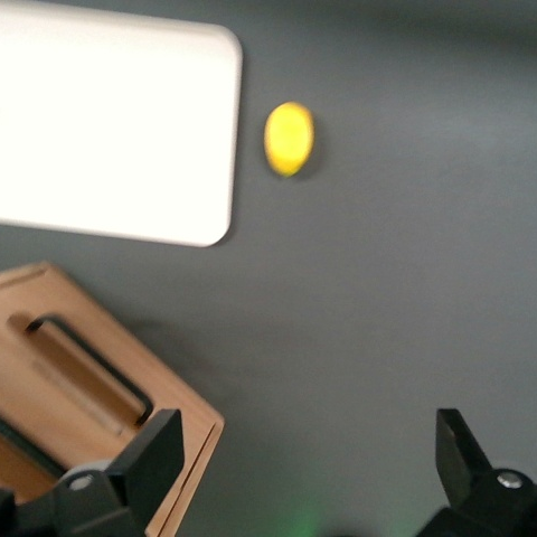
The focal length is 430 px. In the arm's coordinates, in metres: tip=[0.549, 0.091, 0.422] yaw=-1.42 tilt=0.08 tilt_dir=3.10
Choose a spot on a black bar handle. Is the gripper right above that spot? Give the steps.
Black bar handle: pixel (54, 319)
Where the gripper would land: (331, 240)
Error right in the image ≈ -0.310 m
Error up in the image ≈ -0.065 m
Image right, in the arm's axes = (cos(yaw), sin(yaw)) = (cos(-1.42), sin(-1.42)) = (0.150, -0.989)
Image up, in the arm's axes = (-sin(yaw), cos(yaw)) = (0.989, 0.150)
Move = error right × image right + error up × image up = -0.310 × (0.150, -0.989) + (-0.065) × (0.989, 0.150) = (-0.111, 0.297) m
Target = tip + move = (0.549, 0.091) + (-0.111, 0.297) = (0.438, 0.388) m
Distance to move = √((-0.111)² + 0.297²) = 0.317 m
Lined up (within 0.02 m)? 0.317 ≥ 0.02, so no
